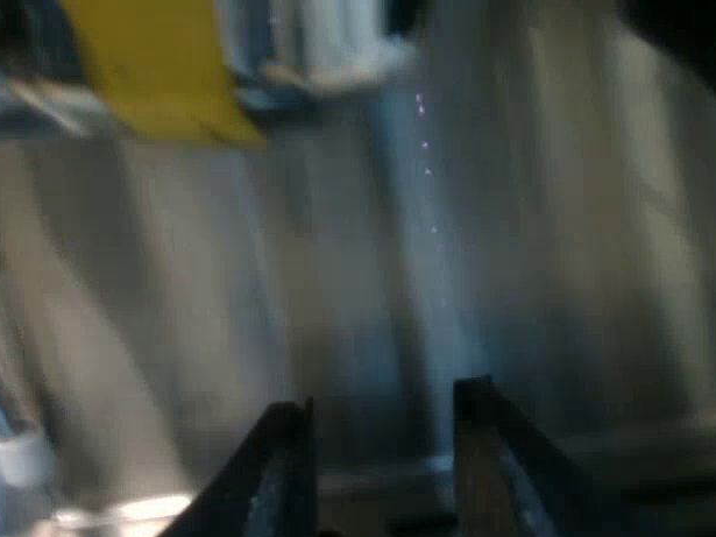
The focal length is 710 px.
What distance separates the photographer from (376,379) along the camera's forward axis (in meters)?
0.19

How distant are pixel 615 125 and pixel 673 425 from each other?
92 millimetres

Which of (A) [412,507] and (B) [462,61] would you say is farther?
(A) [412,507]

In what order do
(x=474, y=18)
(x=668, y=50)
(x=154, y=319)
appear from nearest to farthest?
(x=668, y=50) < (x=474, y=18) < (x=154, y=319)

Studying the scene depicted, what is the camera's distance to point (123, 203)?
163mm

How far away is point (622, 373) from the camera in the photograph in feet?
0.64

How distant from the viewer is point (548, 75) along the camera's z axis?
6.32 inches

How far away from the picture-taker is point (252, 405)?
0.19 metres

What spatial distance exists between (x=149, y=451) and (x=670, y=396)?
0.15 meters

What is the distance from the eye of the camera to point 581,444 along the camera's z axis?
0.20 m

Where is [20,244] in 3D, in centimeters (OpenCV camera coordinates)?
(-7.7, -0.6, 16.6)

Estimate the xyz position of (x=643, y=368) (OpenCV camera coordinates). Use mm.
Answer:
(78, 27, 194)

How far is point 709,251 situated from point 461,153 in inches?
2.74

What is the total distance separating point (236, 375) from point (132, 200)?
0.05 metres

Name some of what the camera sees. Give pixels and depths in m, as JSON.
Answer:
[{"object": "blurred shiny metal wall", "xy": [511, 224], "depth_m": 0.174}]

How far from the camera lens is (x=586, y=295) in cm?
18.2

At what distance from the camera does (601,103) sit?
0.16m

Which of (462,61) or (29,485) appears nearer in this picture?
(462,61)
